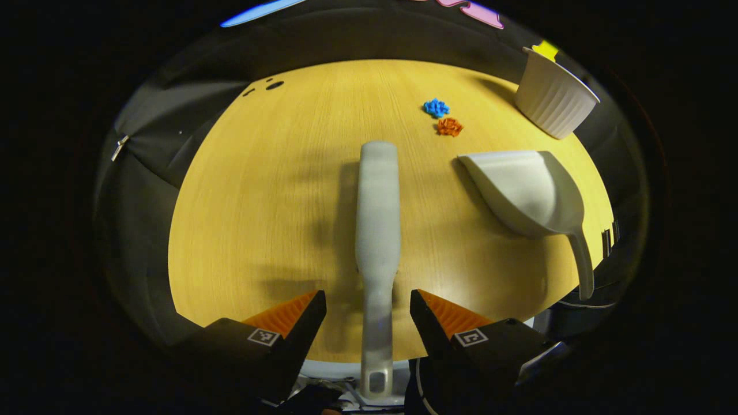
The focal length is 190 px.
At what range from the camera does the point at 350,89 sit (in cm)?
29.3

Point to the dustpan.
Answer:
(533, 193)

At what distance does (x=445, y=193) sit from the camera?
202 mm

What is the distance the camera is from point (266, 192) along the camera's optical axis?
21.3 centimetres

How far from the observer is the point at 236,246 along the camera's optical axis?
0.611ft

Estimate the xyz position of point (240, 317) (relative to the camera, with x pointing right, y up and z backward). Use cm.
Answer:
(-15.9, -15.1, -15.1)

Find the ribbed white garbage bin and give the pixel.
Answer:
[553, 101]

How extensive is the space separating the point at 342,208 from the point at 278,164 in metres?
0.12

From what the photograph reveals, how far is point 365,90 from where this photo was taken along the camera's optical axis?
0.952 feet

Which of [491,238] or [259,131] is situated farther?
[259,131]

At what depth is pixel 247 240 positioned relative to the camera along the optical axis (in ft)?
0.62

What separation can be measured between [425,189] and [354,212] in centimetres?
8.8

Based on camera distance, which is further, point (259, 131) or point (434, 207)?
point (259, 131)

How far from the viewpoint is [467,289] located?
0.524 feet

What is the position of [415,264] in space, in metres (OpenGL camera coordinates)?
(0.048, -0.061, -0.174)

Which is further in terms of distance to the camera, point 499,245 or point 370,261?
point 499,245

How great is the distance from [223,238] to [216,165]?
168mm

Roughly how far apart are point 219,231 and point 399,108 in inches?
13.92

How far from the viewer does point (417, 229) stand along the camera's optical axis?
188 millimetres
